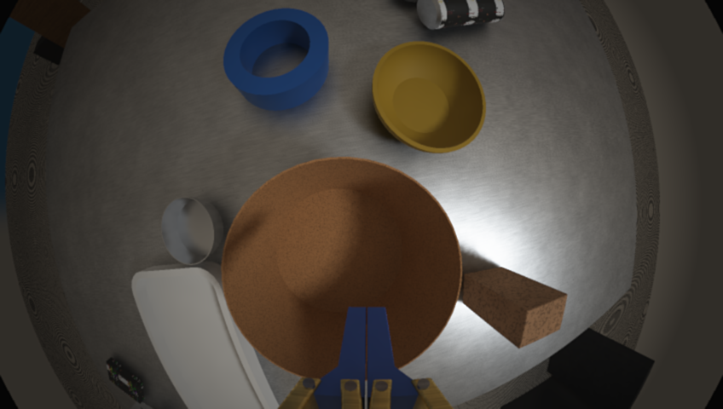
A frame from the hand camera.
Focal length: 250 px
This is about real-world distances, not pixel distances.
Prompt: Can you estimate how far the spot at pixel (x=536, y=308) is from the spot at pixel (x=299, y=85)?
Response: 30.6 centimeters

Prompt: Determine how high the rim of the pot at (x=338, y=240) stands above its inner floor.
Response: 10.4 centimeters

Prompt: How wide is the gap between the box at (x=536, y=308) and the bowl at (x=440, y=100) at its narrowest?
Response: 15.2 centimeters

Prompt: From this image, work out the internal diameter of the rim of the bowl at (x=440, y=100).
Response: 12.2 centimeters

